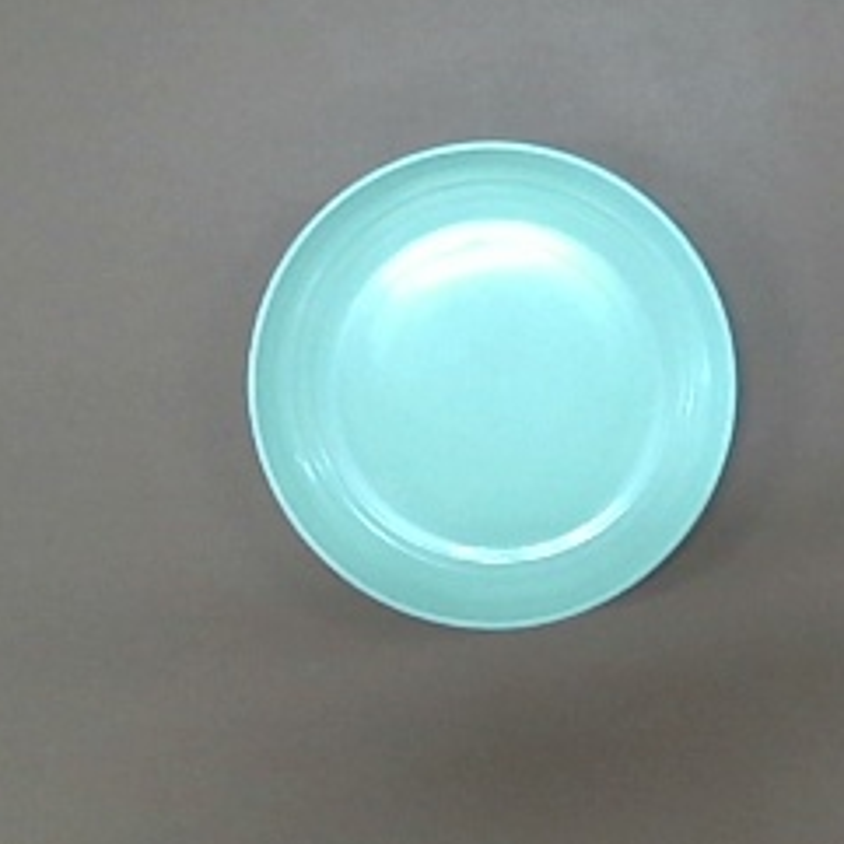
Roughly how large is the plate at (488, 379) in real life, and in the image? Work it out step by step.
True size ~ 19.8 cm
Opposite edges: (492, 145), (492, 628)
Size in pixels = 628 - 145 = 483 px
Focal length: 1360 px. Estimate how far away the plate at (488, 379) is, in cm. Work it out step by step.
Depth = focal length * true size / size in pixels = 1360 * 19.8 / 483 = 55.8 cm
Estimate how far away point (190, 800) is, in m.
0.598
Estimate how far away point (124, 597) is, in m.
0.592
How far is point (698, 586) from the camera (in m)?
0.575
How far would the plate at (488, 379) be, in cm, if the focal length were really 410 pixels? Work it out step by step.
Depth = focal length * true size / size in pixels = 410 * 19.8 / 483 = 16.8 cm
